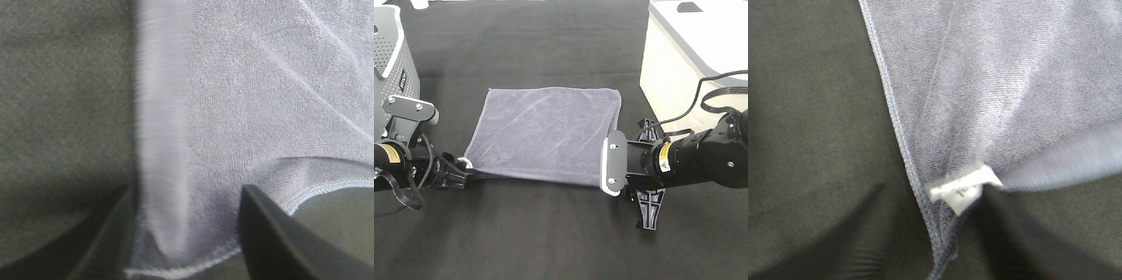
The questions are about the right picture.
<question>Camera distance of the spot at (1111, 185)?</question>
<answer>~17.4cm.</answer>
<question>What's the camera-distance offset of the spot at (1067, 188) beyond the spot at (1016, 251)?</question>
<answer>~9.5cm.</answer>
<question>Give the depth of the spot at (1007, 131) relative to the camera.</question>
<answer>~18.0cm.</answer>
